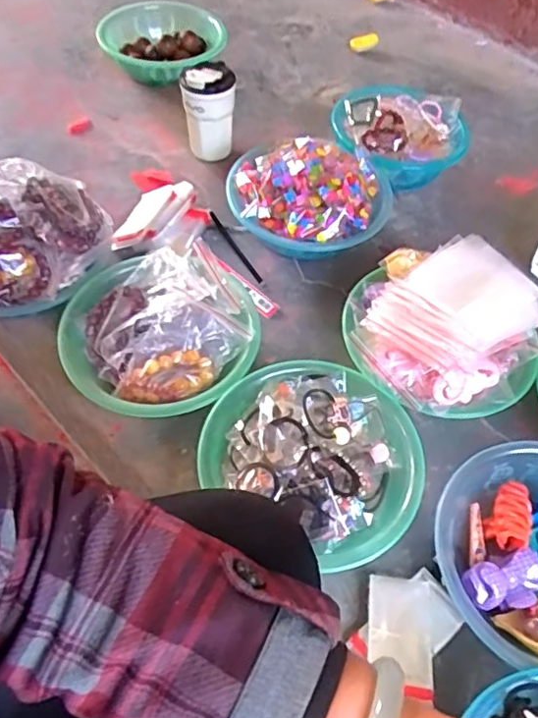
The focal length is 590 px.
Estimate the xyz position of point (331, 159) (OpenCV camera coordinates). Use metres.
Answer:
(0.090, -0.289, 0.860)

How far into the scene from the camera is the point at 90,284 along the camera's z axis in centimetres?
77.5

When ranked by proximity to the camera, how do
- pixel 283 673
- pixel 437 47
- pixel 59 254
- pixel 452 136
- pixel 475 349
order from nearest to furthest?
pixel 283 673
pixel 475 349
pixel 59 254
pixel 452 136
pixel 437 47

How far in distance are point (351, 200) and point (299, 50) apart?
55.8cm

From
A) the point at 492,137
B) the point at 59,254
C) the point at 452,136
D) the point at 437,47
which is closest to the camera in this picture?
the point at 59,254

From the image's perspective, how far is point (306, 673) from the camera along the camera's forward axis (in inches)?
10.99

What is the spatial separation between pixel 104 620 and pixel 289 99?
1.08 metres

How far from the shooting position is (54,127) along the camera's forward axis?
1.05m

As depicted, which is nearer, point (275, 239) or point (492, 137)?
point (275, 239)

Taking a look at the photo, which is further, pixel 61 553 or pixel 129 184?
pixel 129 184

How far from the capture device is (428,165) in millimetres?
936

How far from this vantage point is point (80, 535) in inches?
11.75

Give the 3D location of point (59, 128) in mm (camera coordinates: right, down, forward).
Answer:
(-368, -405, 1048)

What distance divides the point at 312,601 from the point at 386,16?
4.549 feet

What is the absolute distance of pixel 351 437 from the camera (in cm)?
66.9

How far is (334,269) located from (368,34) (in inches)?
26.03

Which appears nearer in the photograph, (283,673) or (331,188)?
(283,673)

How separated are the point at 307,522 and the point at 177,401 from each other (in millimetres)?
206

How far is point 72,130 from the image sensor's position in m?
1.06

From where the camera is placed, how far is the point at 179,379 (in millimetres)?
693

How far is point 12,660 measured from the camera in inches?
11.22

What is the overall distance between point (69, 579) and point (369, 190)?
0.72 meters

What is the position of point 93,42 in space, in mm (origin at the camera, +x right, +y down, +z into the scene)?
(-335, -605, 1143)
